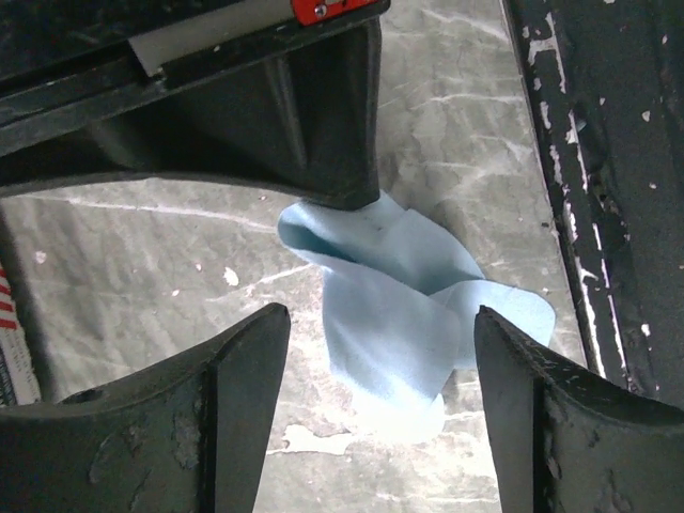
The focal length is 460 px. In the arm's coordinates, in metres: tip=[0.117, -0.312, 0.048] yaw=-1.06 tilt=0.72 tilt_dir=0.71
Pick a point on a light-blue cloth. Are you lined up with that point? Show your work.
Light-blue cloth: at (407, 288)
Going straight down, the gripper lands at: (396, 290)
Error right in the image ≈ 0.004 m
Error up in the image ≈ 0.001 m
Image right, in the arm's axes = (cos(yaw), sin(yaw)) = (cos(-1.06), sin(-1.06)) = (0.489, -0.872)
Image up, in the arm's axes = (-sin(yaw), cos(yaw)) = (0.872, 0.489)
Move = error right · image right + error up · image up = 0.004 · (0.489, -0.872) + 0.001 · (0.872, 0.489) = (0.003, -0.003) m
Goal = tip + move = (0.117, -0.312) + (0.003, -0.003) = (0.120, -0.315) m
Length of the move = √(0.003² + (-0.003)²) = 0.004 m
Lined up (within 0.02 m)? 0.004 < 0.02, so yes
